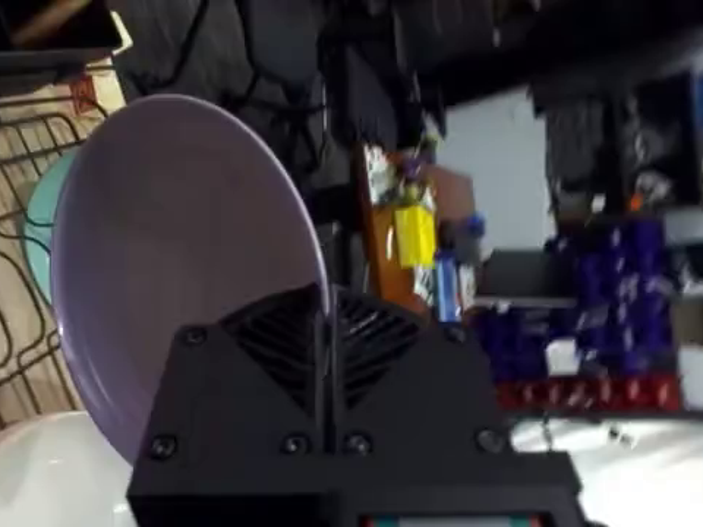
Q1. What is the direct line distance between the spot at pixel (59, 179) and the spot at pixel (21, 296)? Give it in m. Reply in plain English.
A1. That's roughly 0.1 m.

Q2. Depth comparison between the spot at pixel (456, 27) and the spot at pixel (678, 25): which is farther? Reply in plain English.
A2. The spot at pixel (678, 25) is further away.

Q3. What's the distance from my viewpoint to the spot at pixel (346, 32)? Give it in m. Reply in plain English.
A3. The camera is 2.3 m from the spot at pixel (346, 32).

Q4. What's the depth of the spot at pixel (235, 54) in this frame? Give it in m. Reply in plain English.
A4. 2.4 m.

